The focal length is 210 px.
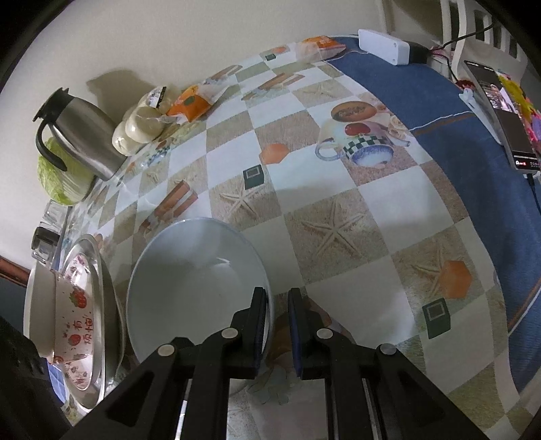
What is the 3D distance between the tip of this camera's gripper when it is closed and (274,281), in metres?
0.024

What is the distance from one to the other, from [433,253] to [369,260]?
52mm

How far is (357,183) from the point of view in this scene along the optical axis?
158 millimetres

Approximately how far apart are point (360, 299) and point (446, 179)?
132mm

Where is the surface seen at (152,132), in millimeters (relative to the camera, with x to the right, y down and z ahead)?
(-226, -197, 302)

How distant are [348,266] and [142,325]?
0.514 ft

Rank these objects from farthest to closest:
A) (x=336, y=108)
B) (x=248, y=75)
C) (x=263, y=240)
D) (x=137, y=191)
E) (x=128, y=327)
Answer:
1. (x=248, y=75)
2. (x=137, y=191)
3. (x=336, y=108)
4. (x=263, y=240)
5. (x=128, y=327)

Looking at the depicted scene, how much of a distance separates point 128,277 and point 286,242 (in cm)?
20.3

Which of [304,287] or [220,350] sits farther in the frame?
[304,287]

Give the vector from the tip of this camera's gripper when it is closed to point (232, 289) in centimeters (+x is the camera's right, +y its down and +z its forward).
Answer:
(-3.2, 0.2, 2.1)

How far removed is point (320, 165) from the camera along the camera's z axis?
17.5 cm

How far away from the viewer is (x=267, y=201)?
17.9 centimetres

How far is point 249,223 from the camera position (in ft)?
0.583

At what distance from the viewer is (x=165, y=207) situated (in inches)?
8.96

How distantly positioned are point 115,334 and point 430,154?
0.341 metres

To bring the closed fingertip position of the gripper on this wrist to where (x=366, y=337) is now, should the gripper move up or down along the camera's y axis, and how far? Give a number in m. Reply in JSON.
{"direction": "down", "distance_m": 0.029}

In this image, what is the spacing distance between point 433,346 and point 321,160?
178 mm

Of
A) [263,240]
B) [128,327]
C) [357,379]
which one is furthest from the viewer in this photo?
[263,240]

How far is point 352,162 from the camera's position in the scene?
16.6 centimetres

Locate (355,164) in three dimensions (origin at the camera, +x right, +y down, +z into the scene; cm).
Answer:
(7.2, -6.5, 16.5)

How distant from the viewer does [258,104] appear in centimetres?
24.5

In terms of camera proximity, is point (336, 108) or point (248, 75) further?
point (248, 75)

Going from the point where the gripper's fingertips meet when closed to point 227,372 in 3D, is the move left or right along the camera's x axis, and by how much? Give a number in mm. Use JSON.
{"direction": "left", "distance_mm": 18}

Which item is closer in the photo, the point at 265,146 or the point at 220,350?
the point at 220,350

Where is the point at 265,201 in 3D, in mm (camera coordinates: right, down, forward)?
(-7, -32, 180)

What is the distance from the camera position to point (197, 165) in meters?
0.234

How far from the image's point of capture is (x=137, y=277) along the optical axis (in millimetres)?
132
